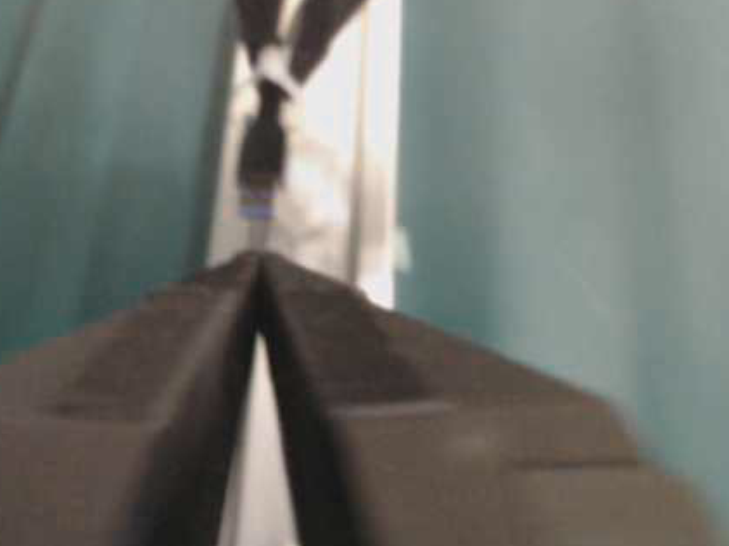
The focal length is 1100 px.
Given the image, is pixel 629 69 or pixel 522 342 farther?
pixel 629 69

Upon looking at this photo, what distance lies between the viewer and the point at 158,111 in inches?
16.23

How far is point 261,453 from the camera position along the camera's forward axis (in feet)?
1.05

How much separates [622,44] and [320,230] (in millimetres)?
171

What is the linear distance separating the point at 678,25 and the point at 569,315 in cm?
15.6

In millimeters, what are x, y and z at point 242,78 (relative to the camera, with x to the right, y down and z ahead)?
(-43, -70, 389)

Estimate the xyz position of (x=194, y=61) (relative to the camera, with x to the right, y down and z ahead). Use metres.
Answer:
(-0.067, -0.084, 0.428)

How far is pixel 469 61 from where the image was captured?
17.45 inches

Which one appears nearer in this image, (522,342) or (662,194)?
(522,342)

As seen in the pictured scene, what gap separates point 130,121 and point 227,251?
8.5cm

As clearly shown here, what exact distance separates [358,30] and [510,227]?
9.4 centimetres

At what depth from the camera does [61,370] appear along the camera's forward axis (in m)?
0.10

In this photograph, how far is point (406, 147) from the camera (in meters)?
0.42

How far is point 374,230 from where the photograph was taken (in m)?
0.37

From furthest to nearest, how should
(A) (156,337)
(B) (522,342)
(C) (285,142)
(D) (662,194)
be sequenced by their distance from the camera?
(D) (662,194)
(B) (522,342)
(C) (285,142)
(A) (156,337)

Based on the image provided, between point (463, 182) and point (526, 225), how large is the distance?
2.8 cm

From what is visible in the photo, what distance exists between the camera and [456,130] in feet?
1.39

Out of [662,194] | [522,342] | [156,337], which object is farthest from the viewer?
[662,194]

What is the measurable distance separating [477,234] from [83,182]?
0.14 meters

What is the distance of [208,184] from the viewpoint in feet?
1.30

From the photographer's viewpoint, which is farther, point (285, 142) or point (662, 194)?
point (662, 194)

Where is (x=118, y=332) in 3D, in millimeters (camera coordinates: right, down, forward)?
(-25, 6, 110)

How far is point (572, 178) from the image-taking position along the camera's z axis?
0.42 metres
